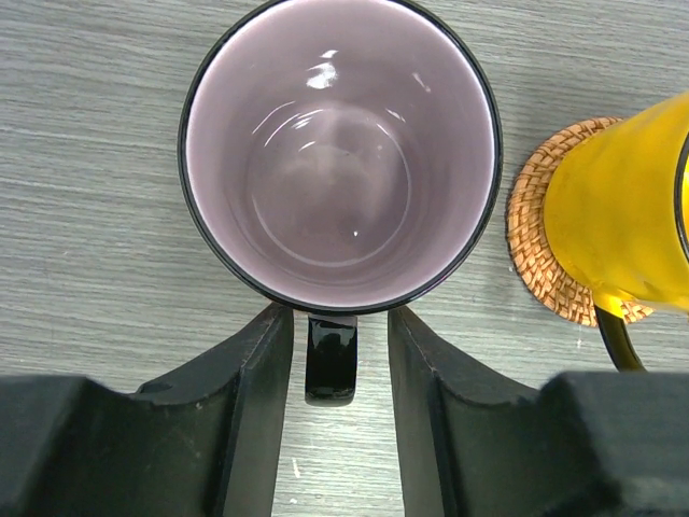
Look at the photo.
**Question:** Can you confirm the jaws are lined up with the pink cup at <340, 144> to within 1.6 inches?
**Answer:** Yep

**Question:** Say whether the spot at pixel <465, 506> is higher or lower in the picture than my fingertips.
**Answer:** Lower

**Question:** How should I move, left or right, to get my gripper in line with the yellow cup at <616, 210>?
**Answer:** right

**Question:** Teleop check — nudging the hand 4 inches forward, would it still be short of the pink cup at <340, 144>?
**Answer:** Nope

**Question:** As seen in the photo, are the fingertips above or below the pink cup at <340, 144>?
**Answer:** Below

